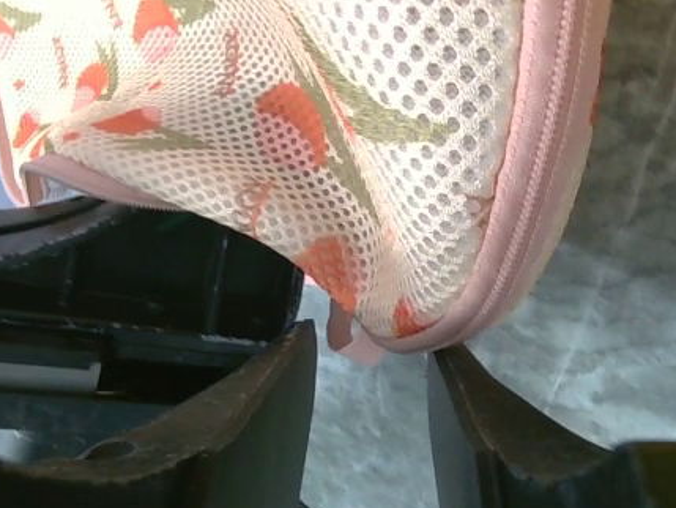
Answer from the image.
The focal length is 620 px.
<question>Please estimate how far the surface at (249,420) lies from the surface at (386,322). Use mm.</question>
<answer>52 mm</answer>
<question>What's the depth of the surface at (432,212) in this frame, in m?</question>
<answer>0.111 m</answer>
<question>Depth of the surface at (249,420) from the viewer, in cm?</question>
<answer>8.8 cm</answer>
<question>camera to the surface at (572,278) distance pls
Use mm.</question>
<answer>161 mm</answer>
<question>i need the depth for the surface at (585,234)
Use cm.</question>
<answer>15.2 cm</answer>
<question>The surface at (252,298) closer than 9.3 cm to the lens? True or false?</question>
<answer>false</answer>
